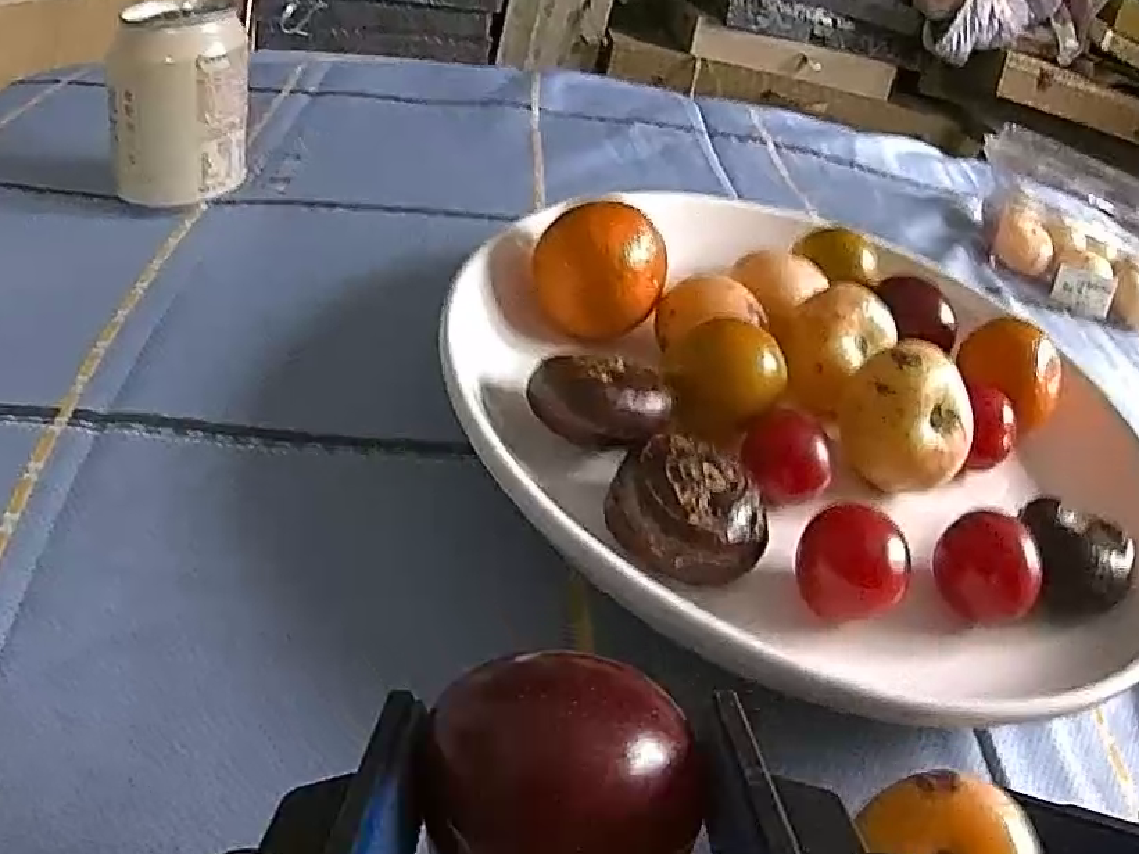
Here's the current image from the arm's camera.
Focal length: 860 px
[INFO] camera depth of the dark brown chestnut at [602, 402]: 22.4 centimetres
[INFO] camera depth of the white plate at [910, 666]: 20.6 centimetres
[INFO] camera depth of the white drink can at [179, 64]: 29.0 centimetres
[INFO] the dark brown chestnut at [602, 402] width (real): 2.5 centimetres
[INFO] length of the dark brown chestnut at [602, 402]: 3.9 centimetres
